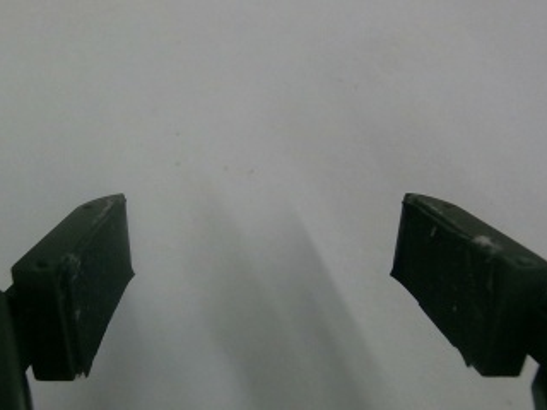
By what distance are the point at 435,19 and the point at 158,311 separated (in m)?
0.188

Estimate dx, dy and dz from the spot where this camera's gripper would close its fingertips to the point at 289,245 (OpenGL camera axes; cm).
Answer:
(0.7, -0.9, -2.7)

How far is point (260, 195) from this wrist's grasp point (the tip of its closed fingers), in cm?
3.4

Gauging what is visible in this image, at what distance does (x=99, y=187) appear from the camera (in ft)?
0.450

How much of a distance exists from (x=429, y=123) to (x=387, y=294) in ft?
0.260

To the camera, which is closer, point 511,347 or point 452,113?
point 511,347

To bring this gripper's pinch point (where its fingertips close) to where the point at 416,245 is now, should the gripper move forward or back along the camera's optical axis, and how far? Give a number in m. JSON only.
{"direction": "back", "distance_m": 0.019}

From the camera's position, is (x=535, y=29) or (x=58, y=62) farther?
(x=535, y=29)

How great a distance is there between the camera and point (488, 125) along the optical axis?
0.568 feet

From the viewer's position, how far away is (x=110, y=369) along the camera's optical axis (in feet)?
0.383

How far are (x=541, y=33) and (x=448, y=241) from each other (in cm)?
17.7

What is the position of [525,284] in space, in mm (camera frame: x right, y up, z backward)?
(45, -14, -70)

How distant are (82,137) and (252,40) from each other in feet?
0.286

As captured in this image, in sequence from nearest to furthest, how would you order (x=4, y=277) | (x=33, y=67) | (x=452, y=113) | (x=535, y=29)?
(x=4, y=277)
(x=33, y=67)
(x=452, y=113)
(x=535, y=29)

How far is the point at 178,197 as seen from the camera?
0.460 feet

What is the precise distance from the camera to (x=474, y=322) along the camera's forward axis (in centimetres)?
7.8

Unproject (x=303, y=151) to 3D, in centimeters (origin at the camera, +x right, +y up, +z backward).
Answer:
(1.2, 2.2, -15.5)

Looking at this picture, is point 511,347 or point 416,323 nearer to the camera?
point 511,347

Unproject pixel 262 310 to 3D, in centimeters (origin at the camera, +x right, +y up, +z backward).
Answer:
(-0.4, -3.7, -13.0)

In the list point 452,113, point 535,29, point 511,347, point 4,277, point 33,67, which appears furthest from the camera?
point 535,29

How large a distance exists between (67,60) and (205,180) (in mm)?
84

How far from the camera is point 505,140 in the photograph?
0.172m

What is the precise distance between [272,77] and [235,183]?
0.054 m

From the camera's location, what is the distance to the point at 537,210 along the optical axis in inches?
6.36

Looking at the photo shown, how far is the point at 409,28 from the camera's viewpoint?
0.187 meters

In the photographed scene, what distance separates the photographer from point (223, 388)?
12.0cm

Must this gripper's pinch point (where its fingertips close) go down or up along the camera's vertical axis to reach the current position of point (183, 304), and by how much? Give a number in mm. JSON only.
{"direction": "down", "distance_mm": 28}
